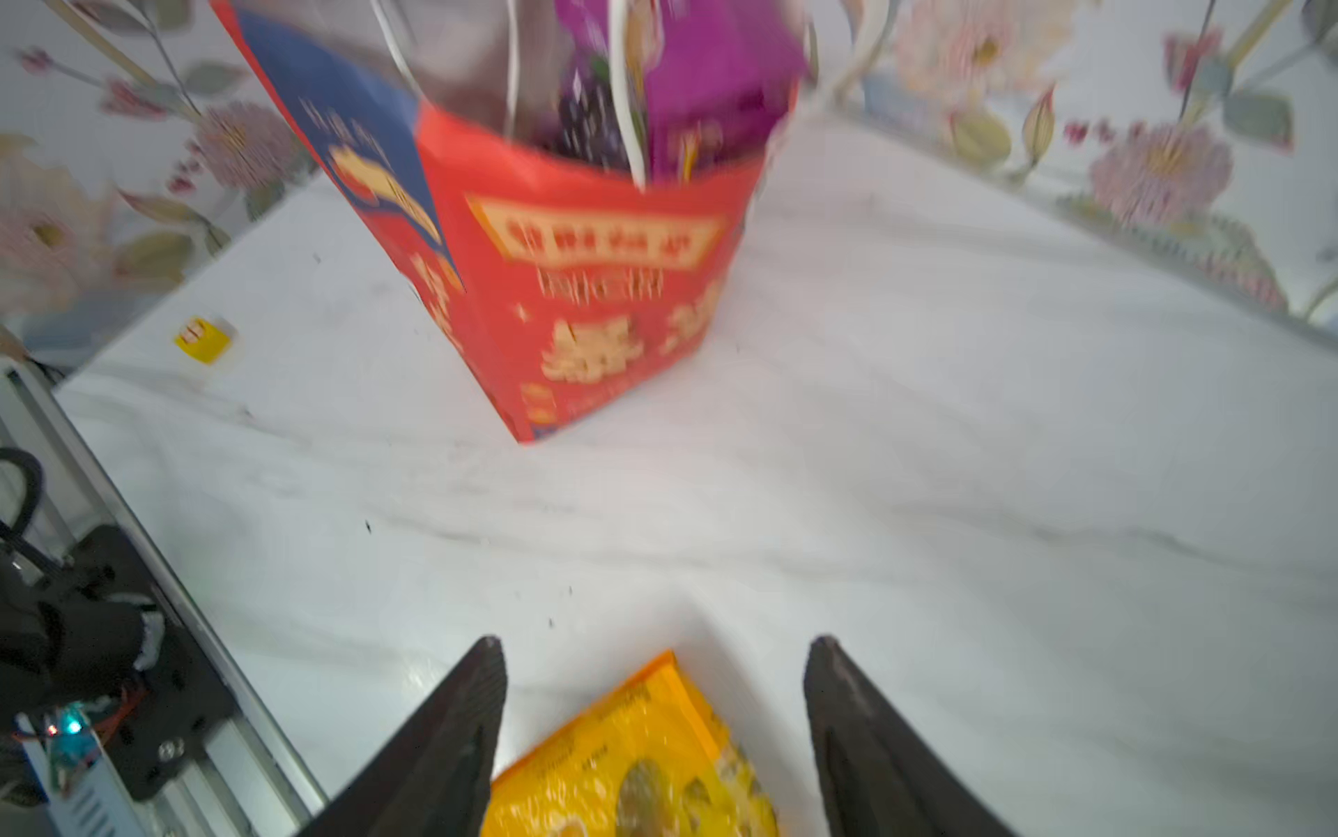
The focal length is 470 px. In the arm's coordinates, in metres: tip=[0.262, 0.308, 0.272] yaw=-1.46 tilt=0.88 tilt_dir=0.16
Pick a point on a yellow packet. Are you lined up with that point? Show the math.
Yellow packet: at (643, 771)
Spot straight below the gripper: (678, 637)
Offset right in the image ≈ -0.019 m
Offset up in the image ≈ -0.059 m
Image right, in the arm's axes = (cos(yaw), sin(yaw)) = (cos(-1.46), sin(-1.46)) = (0.111, -0.994)
Image up, in the arm's axes = (-sin(yaw), cos(yaw)) = (0.994, 0.111)
Move = offset right × image right + offset up × image up = -0.019 × (0.111, -0.994) + (-0.059) × (0.994, 0.111) = (-0.061, 0.012) m
Goal = tip + move = (0.262, 0.308) + (-0.061, 0.012) = (0.201, 0.320) m
Length of the move = √((-0.061)² + 0.012²) = 0.062 m
Lined up (within 0.02 m)? 0.062 ≥ 0.02, so no
